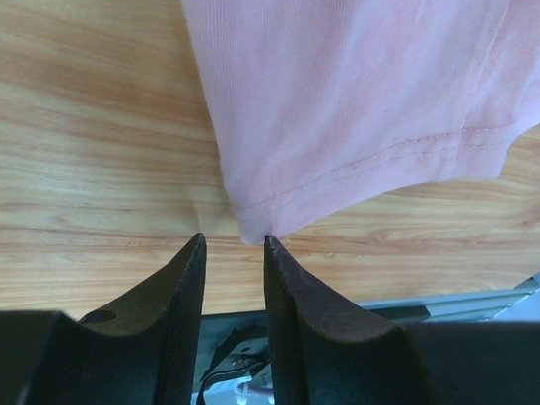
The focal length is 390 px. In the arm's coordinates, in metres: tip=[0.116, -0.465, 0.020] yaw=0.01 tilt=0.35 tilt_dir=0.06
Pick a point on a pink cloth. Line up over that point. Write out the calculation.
Pink cloth: at (371, 75)
Where the gripper would land: (225, 226)
Offset right in the picture ≈ 0.042 m
Offset up in the picture ≈ 0.066 m
Picture right, in the arm's axes = (cos(yaw), sin(yaw)) = (cos(0.01), sin(0.01)) = (1.000, 0.010)
Picture up, in the arm's axes = (-sin(yaw), cos(yaw)) = (-0.010, 1.000)
Move = offset right · picture right + offset up · picture up = 0.042 · (1.000, 0.010) + 0.066 · (-0.010, 1.000) = (0.041, 0.066) m
Goal = tip + move = (0.116, -0.465) + (0.041, 0.066) = (0.157, -0.399) m
Distance to move = √(0.041² + 0.066²) = 0.078 m
Lined up to begin with (within 0.02 m)? 0.078 ≥ 0.02, so no
